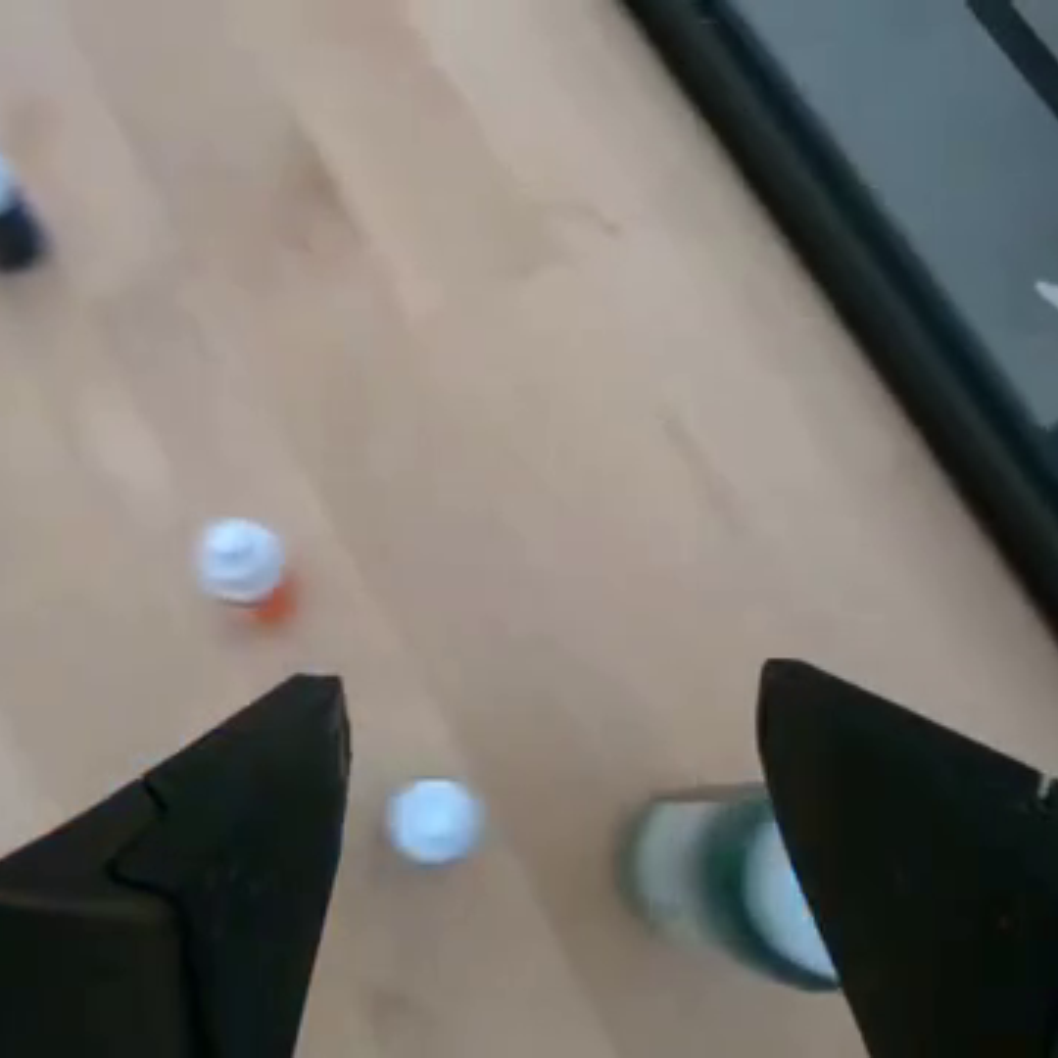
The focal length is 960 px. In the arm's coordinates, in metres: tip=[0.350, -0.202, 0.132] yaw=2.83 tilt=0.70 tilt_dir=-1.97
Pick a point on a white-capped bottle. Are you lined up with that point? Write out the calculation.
White-capped bottle: at (433, 824)
Spot straight below the gripper: (471, 789)
Offset right in the picture ≈ -0.011 m
Offset up in the picture ≈ -0.010 m
Picture right, in the arm's axes = (cos(yaw), sin(yaw)) = (cos(2.83), sin(2.83)) = (-0.952, 0.307)
Picture up, in the arm's axes = (-sin(yaw), cos(yaw)) = (-0.307, -0.952)
Move = offset right · picture right + offset up · picture up = -0.011 · (-0.952, 0.307) + (-0.010) · (-0.307, -0.952) = (0.014, 0.006) m
Target = tip + move = (0.350, -0.202) + (0.014, 0.006) = (0.364, -0.196) m
Length of the move = √(0.014² + 0.006²) = 0.015 m
Lined up (within 0.02 m)? 0.015 < 0.02, so yes
